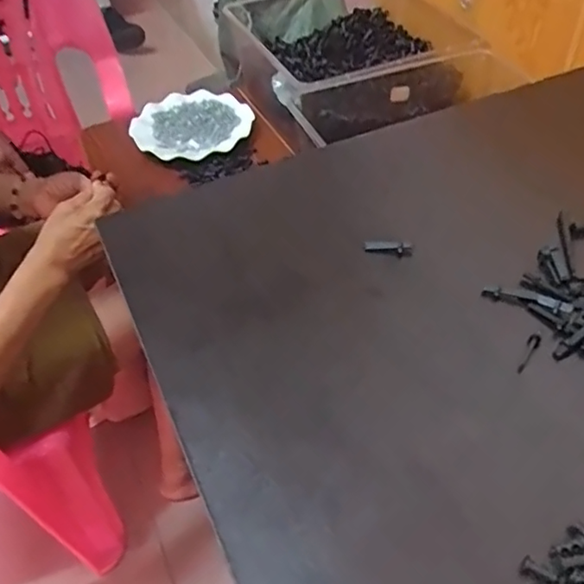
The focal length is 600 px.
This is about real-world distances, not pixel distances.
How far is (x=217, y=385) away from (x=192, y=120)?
67.9 cm

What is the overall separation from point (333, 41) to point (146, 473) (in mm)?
834

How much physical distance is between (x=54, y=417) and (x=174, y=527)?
1.133 feet

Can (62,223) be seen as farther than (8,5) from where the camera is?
No

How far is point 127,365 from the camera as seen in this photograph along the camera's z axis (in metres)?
1.171

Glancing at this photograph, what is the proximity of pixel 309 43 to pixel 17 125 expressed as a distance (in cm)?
82.4

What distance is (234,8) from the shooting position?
1.058 m

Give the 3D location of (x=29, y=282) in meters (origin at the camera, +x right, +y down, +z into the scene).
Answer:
(-0.295, -0.011, 0.671)

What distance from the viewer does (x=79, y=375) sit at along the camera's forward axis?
86.0 cm

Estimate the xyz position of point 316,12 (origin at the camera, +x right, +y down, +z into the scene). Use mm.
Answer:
(50, -564, 1204)

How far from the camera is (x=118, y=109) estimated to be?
1172 mm

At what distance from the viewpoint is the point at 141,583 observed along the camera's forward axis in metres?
1.033

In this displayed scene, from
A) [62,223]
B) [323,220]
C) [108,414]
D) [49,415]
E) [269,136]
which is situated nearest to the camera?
[323,220]

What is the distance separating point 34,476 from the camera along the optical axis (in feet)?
2.904

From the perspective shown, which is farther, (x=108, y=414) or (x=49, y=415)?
(x=108, y=414)

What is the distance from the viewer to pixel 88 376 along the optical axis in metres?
0.869

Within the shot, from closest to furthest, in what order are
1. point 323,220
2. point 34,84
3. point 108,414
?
point 323,220 → point 108,414 → point 34,84

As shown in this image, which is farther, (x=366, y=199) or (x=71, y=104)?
(x=71, y=104)

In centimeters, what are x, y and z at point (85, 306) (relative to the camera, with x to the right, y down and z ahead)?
(-27.6, 1.9, 79.9)

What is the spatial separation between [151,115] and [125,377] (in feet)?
1.659

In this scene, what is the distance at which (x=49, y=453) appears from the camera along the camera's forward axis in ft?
2.916

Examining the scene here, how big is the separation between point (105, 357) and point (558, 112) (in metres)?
0.666

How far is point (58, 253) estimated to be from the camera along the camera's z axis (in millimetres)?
682
